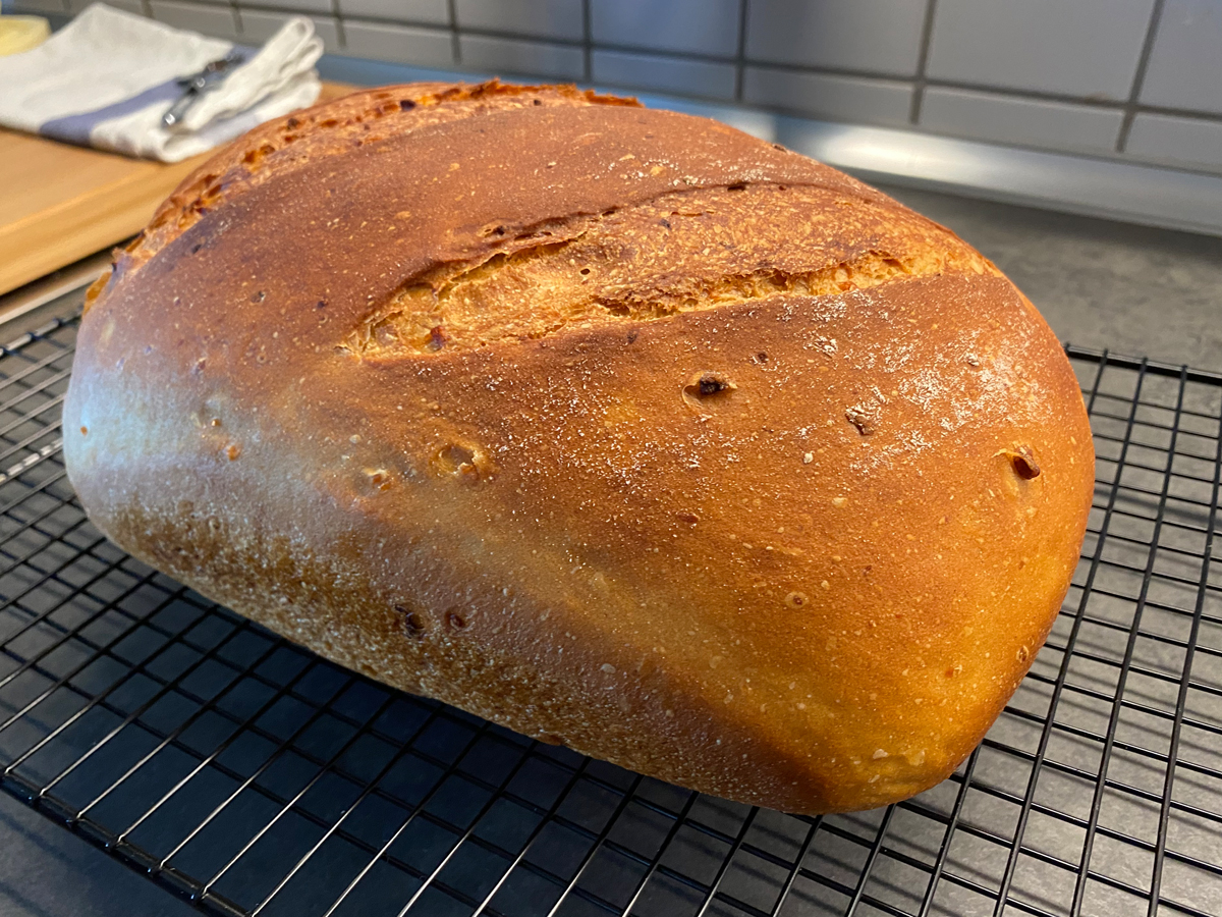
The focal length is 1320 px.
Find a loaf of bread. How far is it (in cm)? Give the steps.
Position in the image: (599, 434)
Edges: (93, 294), (1068, 567)
Apparent size = √((1068 - 93)² + (567 - 294)²) = 1012 px
True size ≈ 25.0 cm
Distance = focal length × true size / apparent size = 1320 × 25.0 / 1012 = 32.6 cm
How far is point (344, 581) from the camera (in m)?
0.330
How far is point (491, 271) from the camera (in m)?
0.339
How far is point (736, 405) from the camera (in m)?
0.317
